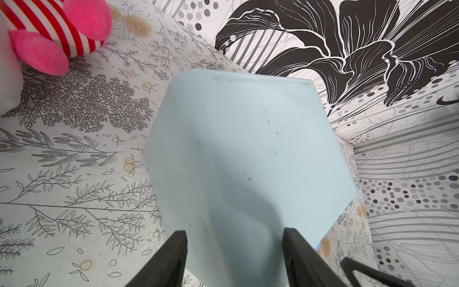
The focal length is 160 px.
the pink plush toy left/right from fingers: left 17.0 centimetres
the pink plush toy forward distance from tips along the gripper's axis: 12.6 centimetres
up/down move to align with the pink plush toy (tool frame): up 11.0 centimetres
